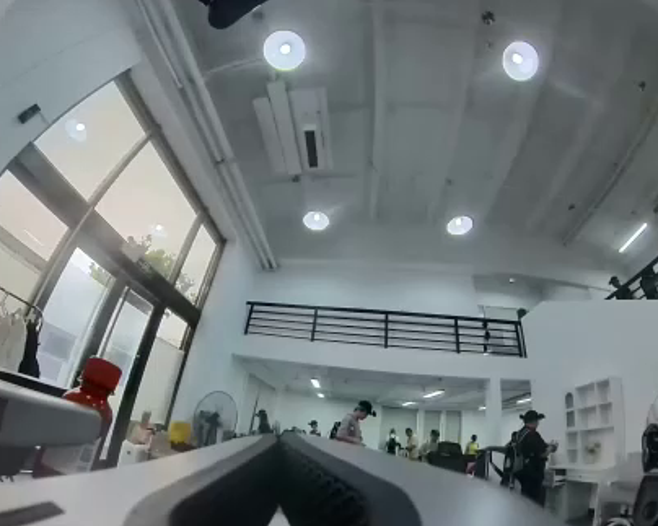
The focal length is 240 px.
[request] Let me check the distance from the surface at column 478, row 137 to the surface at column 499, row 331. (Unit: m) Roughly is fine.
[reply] 4.1 m
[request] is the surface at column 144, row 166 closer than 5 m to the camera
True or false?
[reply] true
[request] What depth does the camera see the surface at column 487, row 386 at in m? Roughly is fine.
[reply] 4.3 m
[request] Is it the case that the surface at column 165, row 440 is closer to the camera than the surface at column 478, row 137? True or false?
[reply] true
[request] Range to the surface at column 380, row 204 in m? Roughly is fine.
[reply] 6.3 m
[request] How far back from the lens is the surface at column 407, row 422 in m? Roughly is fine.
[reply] 7.3 m
